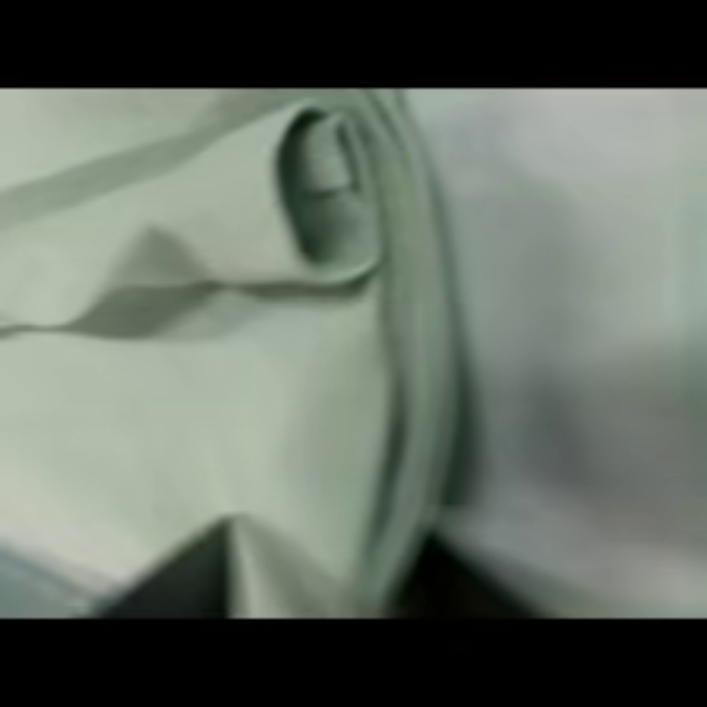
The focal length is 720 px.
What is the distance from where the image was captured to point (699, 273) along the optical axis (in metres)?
0.124

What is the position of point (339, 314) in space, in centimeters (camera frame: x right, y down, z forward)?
(0.8, -1.9, 17.8)

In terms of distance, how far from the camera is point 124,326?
0.735ft

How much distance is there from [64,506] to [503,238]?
7.53 inches

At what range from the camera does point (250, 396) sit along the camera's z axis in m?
0.204

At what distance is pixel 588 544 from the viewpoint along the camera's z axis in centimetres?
17.5

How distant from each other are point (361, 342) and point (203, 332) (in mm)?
56

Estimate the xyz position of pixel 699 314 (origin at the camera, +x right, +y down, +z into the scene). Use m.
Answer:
(0.069, -0.014, 0.127)

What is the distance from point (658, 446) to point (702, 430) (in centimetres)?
1.0

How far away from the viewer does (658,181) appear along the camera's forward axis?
4.79 inches

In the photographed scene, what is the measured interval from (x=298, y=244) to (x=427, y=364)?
0.140 feet

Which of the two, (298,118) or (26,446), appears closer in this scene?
(298,118)

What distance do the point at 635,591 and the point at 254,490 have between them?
10.1 centimetres

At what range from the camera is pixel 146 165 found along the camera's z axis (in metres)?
0.197

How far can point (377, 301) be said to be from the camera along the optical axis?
171 millimetres

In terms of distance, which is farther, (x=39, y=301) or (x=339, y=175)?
(x=39, y=301)

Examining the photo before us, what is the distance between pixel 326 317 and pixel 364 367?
0.053 ft

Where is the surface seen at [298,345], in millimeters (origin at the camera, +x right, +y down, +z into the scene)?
(-2, -12, 188)

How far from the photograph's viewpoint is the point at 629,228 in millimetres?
130

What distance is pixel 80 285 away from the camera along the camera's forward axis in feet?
0.721

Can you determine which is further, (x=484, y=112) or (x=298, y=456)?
(x=298, y=456)
